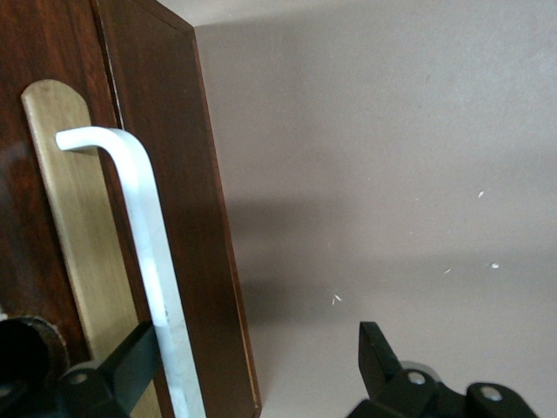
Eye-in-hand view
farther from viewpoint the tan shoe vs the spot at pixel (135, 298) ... no tan shoe visible
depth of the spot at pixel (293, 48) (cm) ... 25.2
